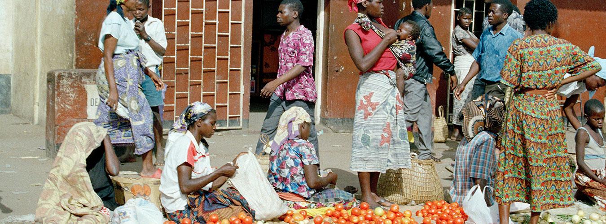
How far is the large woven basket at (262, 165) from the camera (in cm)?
634.4
